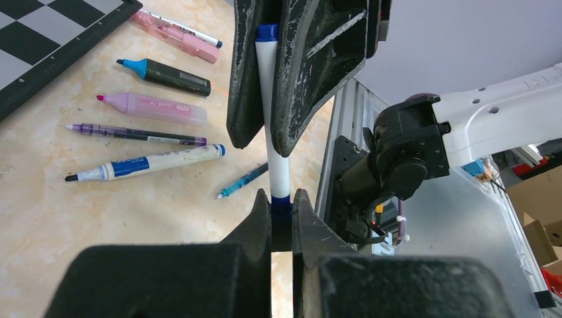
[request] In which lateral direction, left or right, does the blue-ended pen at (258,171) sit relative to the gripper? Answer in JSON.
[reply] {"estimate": "left"}
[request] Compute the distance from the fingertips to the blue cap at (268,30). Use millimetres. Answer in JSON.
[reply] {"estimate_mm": 82}
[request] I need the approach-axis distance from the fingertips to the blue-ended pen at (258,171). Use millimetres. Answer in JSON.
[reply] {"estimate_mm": 118}
